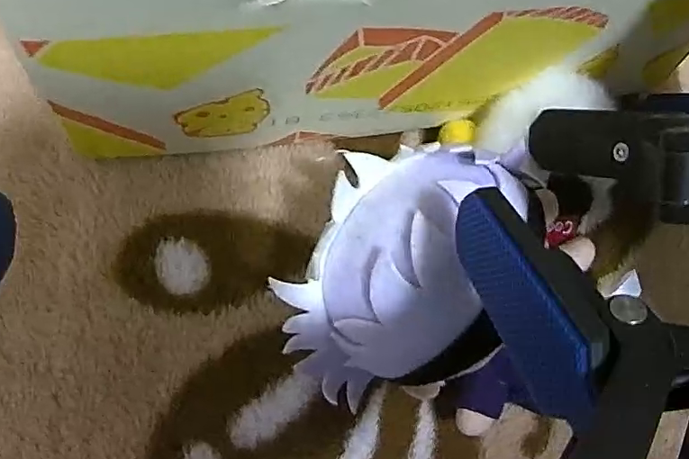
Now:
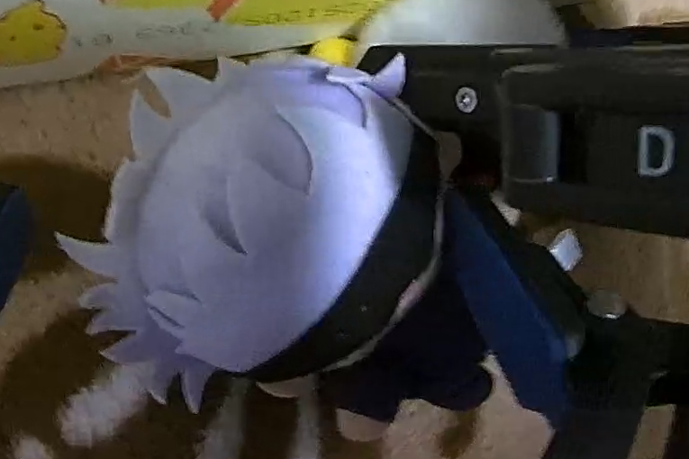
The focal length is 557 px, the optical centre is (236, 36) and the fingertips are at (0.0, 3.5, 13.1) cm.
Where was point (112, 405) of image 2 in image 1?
[277, 412]
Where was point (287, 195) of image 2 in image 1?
[447, 243]
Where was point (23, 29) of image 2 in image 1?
[236, 110]
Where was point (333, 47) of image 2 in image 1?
[460, 127]
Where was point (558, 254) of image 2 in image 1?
[623, 289]
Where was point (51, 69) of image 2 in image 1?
[241, 140]
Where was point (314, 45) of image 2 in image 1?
[443, 126]
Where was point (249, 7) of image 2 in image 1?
[408, 99]
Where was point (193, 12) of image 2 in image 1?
[367, 102]
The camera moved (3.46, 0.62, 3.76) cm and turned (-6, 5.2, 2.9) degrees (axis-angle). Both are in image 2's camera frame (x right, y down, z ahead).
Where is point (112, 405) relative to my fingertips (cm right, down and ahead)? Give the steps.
Same point in image 1: (277, 412)
Lens distortion: too large to triangulate
Depth by eye ≈ 11.3 cm
Right of the camera ≈ -3.1 cm
Down from the camera ≈ 9.1 cm
Offset = (right, down, depth) - fingertips = (-3.1, 9.1, 11.3) - (0.0, 3.5, 13.1) = (-3.1, 5.6, -1.8) cm
Would closing now pinch that exact spot? no
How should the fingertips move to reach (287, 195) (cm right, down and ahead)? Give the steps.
Same point in image 1: (447, 243)
Lens distortion: too large to triangulate
Depth by eye ≈ 9.3 cm
Right of the camera = (x - centre x) · depth / focal length = (287 - 236) · 9.3 / 557 = 0.9 cm
Down from the camera = (y - centre y) · depth / focal length = (195 - 36) · 9.3 / 557 = 2.7 cm
Offset = (right, down, depth) - fingertips = (0.9, 2.7, 9.3) - (0.0, 3.5, 13.1) = (0.9, -0.8, -3.8) cm
Would closing now pinch that exact spot? maybe
